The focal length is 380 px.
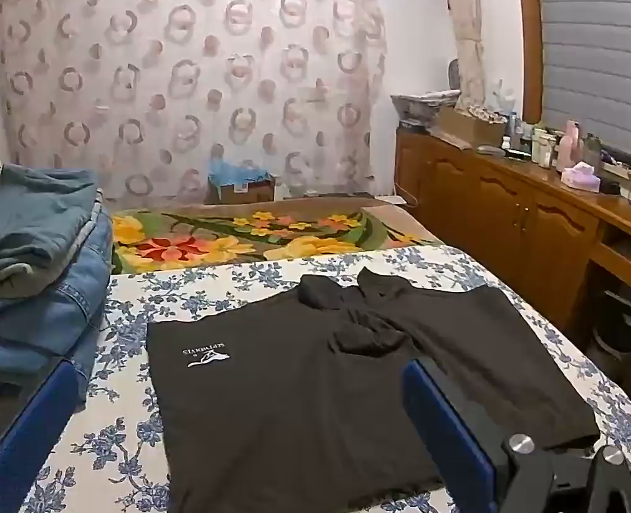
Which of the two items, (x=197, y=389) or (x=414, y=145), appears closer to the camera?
(x=197, y=389)

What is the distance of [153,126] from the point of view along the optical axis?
6.262ft

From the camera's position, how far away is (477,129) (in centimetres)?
178.4

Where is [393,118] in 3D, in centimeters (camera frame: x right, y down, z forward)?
(52.3, -86.2, 232.1)

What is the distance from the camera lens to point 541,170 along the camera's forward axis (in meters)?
1.583

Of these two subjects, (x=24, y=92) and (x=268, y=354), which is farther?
(x=24, y=92)

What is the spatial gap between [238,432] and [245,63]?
207.4 cm

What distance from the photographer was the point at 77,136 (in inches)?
69.98

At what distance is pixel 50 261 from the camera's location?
0.805ft

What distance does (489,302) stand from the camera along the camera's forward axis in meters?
0.458

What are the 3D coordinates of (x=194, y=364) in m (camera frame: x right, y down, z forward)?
(-0.111, 0.102, 0.339)

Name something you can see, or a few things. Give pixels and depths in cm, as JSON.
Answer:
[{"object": "flowered blanket", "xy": [248, 236], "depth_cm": 131.1}, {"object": "small white logo", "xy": [206, 354], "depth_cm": 35.4}, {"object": "wooden cabinet", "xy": [531, 218], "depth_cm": 145.6}]

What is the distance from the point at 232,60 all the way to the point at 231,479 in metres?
2.111

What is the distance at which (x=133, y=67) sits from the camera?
1.736m

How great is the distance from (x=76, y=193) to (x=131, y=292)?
14.6 centimetres

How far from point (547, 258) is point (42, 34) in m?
2.695

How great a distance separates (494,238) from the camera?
1690 mm

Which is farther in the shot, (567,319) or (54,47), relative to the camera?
(54,47)
